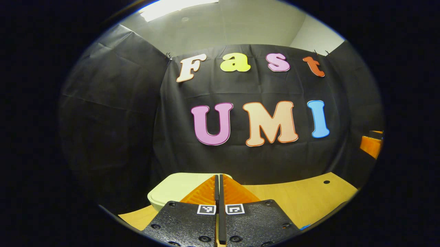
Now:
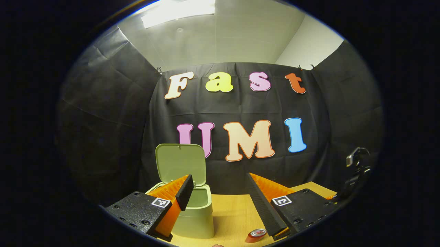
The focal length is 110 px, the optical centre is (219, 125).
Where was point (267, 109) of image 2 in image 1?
[289, 90]
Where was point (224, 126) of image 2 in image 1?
[244, 106]
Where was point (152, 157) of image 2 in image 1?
[164, 145]
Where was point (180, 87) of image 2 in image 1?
[192, 69]
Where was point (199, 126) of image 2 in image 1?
[216, 107]
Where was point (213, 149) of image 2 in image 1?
[232, 132]
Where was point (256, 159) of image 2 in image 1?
[279, 144]
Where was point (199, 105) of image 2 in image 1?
[214, 85]
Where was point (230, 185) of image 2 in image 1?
[249, 173]
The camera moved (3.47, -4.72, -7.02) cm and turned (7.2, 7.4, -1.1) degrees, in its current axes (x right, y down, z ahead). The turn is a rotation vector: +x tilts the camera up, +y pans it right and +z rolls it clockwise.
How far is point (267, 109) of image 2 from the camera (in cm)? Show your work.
Match in image 1: (289, 90)
Lens distortion: too large to triangulate
Depth by eye ≈ 75.1 cm
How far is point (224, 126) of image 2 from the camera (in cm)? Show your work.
Match in image 1: (244, 106)
Lens distortion: small
Corrected for the turn = (244, 106) rotated by (-7.2, -7.4, 1.1) degrees = (229, 121)
Disparity in x = 229 - 224 = 5 px, too small to triangulate
Depth by eye ≈ 75.4 cm
